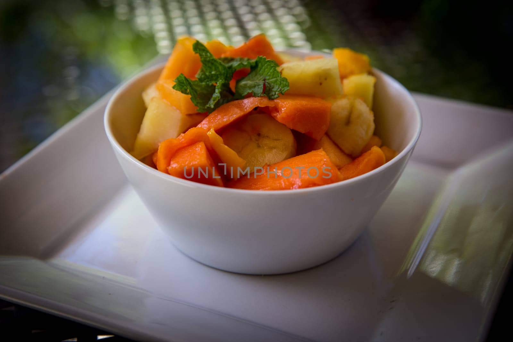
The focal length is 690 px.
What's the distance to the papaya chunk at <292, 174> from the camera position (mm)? 255 mm.
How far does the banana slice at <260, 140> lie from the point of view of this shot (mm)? 272 mm.
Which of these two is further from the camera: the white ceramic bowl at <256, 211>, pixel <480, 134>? Pixel <480, 134>.
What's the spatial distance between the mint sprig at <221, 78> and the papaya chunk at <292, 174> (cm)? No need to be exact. 5 cm.
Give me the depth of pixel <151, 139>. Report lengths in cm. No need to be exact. 29 cm.
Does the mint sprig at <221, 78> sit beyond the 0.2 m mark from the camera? Yes.
